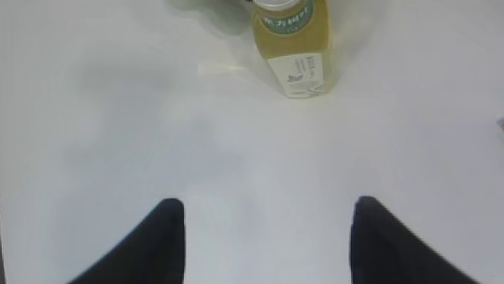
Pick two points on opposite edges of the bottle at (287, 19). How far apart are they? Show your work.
True size: about 5.9 cm
Edges: (252, 25), (327, 14)
Apparent size = sqrt((327 - 252)^2 + (25 - 14)^2) = 76 px
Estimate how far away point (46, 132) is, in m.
0.531
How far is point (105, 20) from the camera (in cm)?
55.5
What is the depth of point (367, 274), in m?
0.104
